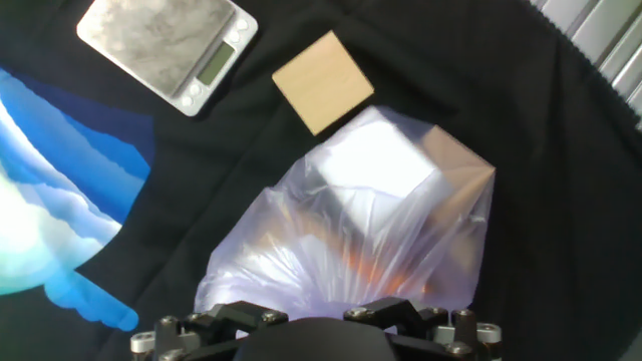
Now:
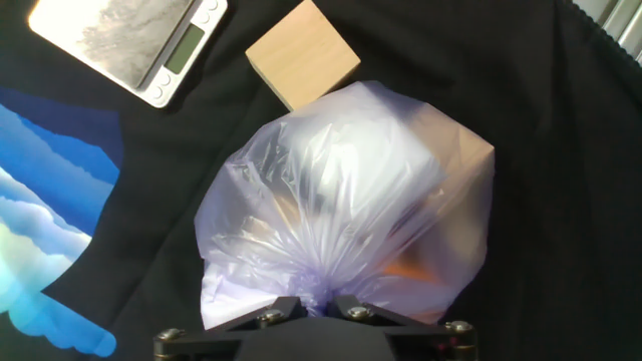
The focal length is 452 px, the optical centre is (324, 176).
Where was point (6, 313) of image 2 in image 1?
[42, 286]
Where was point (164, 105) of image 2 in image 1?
[194, 114]
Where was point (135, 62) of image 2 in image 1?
[171, 74]
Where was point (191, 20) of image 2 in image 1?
[223, 39]
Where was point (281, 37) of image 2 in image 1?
[304, 65]
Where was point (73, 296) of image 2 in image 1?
[102, 275]
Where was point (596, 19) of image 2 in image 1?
[593, 62]
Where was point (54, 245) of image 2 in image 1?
[88, 229]
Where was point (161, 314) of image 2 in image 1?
[179, 297]
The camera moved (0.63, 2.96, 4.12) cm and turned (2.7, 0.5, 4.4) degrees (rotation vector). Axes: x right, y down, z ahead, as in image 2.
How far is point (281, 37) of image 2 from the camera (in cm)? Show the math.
Same point in image 1: (304, 65)
Lens distortion: small
Corrected for the turn = (304, 65) rotated by (-2.7, -0.5, -4.4) degrees = (293, 89)
Disparity in y = 89 - 37 = 52 px
Pixels from centre = 89 - 176 = -87 px
Depth = (focal length * move down - pixels from centre * move ahead) / disparity = (452 * 2.96 - (-87) * 4.12) / 52 = (1337.92 - (-358.44)) / 52 = 1696.36 / 52 = 32.6 cm
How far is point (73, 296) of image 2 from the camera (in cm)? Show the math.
Same point in image 1: (102, 275)
Lens distortion: small
Corrected for the turn = (102, 275) rotated by (-2.7, -0.5, -4.4) degrees = (104, 315)
Disparity in x = 104 - 73 = 31 px
Pixels from centre = 104 - 324 = -220 px
Depth = (focal length * move right - pixels from centre * move ahead) / disparity = (452 * 0.63 - (-220) * 4.12) / 31 = (284.76 - (-906.4)) / 31 = 1191.16 / 31 = 38.4 cm
